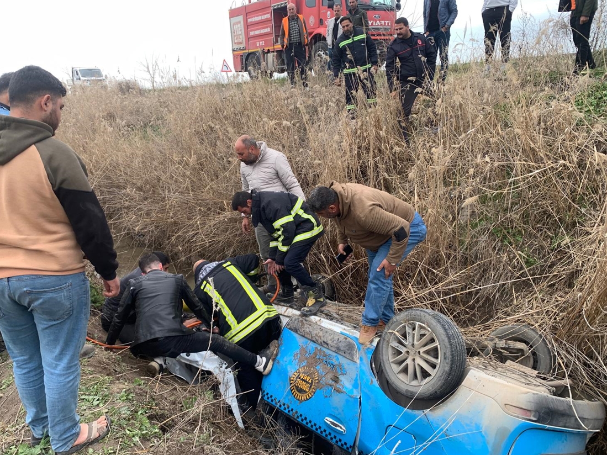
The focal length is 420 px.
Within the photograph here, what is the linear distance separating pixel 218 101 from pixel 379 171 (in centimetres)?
424

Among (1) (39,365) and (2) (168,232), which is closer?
(1) (39,365)

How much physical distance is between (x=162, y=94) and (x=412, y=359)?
8953 mm

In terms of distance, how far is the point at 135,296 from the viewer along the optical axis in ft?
11.4

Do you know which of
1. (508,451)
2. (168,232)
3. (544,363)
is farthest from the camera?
(168,232)

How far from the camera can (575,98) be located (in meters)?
4.47

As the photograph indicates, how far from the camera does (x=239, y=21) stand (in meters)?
16.8

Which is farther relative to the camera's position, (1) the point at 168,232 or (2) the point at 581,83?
(1) the point at 168,232

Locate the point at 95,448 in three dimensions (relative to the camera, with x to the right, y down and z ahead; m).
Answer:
(-1.24, 1.32, 2.43)

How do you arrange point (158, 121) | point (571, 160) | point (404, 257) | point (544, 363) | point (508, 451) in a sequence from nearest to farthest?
1. point (508, 451)
2. point (544, 363)
3. point (404, 257)
4. point (571, 160)
5. point (158, 121)

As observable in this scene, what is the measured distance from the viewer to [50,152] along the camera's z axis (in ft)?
6.22

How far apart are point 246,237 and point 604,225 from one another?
4.05 metres

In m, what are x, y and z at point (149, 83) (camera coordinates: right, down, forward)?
(-3.55, -3.32, 9.54)

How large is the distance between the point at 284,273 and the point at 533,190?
2565mm

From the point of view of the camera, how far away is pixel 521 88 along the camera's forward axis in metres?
5.17

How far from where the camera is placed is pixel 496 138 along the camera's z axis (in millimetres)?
4413

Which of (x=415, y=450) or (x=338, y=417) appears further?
(x=338, y=417)

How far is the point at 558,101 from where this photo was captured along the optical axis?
175 inches

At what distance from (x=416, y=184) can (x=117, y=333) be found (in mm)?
3305

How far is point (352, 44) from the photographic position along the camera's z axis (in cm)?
637

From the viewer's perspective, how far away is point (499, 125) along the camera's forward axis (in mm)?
4534

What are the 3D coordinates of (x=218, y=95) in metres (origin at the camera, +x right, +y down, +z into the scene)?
(-1.69, -2.61, 8.23)

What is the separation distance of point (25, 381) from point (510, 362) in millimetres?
2879
